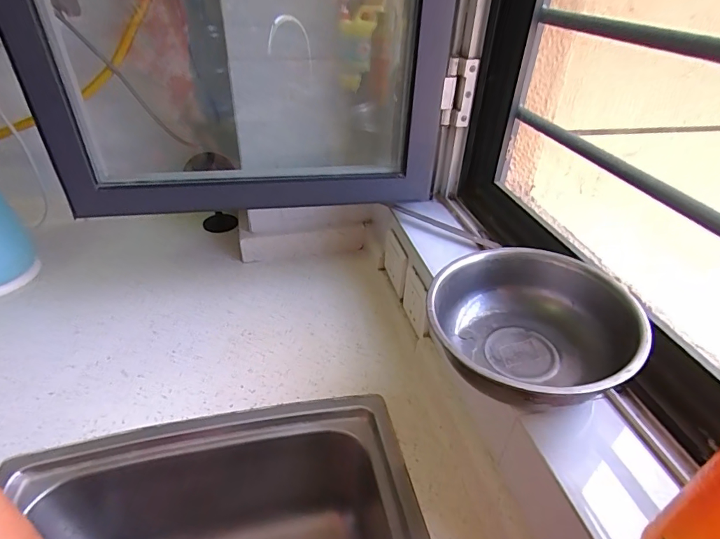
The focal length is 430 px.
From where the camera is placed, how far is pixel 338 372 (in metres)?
0.607

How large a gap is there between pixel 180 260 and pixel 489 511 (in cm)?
67.3

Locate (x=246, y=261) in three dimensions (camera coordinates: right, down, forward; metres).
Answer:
(-0.217, -0.015, 0.816)

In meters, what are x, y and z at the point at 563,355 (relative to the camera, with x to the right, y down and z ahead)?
(0.212, 0.090, 0.447)

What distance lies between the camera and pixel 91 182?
583 mm

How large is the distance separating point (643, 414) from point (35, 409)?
69.2 cm

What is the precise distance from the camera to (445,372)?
54.6 cm

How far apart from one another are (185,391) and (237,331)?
0.411 feet

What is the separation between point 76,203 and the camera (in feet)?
1.994

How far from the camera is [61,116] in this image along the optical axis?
53.1 centimetres

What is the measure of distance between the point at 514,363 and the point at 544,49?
1.511ft

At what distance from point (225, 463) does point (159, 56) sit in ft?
2.803

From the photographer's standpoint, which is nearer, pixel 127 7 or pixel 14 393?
pixel 14 393

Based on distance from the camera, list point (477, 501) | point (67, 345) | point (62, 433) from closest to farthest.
point (477, 501) < point (62, 433) < point (67, 345)

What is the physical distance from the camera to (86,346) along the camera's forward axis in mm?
631

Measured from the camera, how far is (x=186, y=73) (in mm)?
1030

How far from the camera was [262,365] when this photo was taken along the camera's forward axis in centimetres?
61.5

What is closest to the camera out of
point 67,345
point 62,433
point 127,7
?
point 62,433

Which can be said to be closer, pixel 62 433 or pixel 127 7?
pixel 62 433

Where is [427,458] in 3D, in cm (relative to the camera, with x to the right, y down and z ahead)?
(8.0, 22.5, 50.9)

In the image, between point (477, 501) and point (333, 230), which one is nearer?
point (477, 501)

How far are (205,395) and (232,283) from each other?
248mm

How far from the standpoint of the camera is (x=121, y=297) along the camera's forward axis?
72.9 cm
